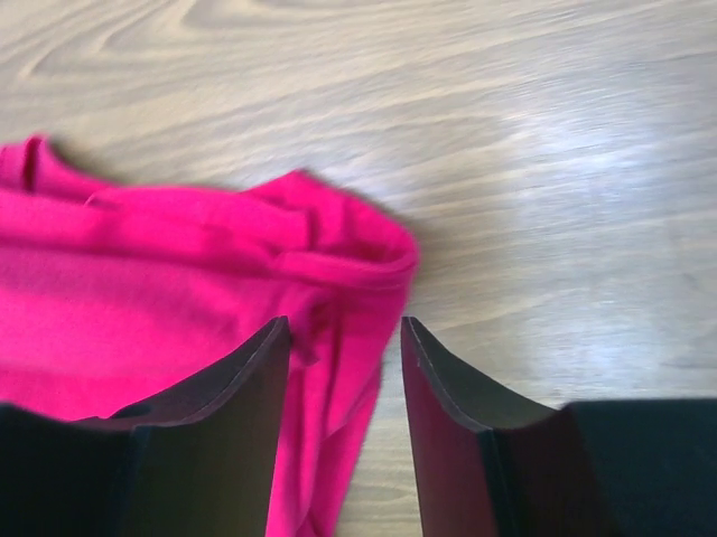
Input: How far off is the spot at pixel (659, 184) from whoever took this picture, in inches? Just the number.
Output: 6.6
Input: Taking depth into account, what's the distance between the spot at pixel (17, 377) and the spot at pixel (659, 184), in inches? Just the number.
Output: 12.3
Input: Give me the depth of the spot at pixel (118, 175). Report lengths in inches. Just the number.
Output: 8.8
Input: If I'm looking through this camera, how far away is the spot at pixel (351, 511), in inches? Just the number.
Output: 9.1
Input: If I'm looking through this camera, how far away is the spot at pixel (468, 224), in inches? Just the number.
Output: 7.4
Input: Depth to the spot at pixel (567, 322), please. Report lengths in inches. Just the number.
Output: 7.3
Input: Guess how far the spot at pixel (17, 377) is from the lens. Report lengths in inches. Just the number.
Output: 8.9
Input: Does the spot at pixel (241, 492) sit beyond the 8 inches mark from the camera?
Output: no
